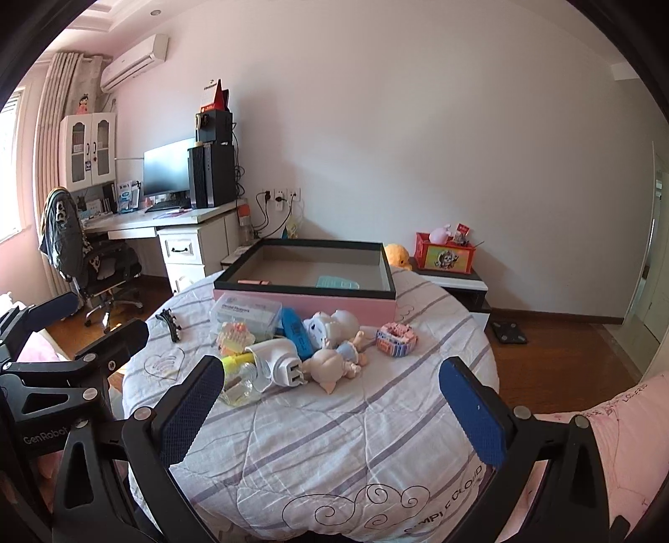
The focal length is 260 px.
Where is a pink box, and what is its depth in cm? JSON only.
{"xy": [305, 300], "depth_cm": 36.9}
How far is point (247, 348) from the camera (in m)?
0.257
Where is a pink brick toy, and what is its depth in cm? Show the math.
Position in the image: (397, 339)
Edge pixels: (376, 333), (415, 346)
Span in the image = sqrt((415 - 376)^2 + (346 - 333)^2) = 41 px
Real span ≈ 5.4 cm
Depth = focal length * real span / span in the image = 260 * 5.4 / 41 = 34.2 cm
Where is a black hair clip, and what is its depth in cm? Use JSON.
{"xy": [169, 323], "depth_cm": 34.2}
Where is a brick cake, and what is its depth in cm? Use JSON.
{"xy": [236, 336], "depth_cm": 28.5}
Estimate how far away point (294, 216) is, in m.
1.584
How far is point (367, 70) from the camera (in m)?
1.123
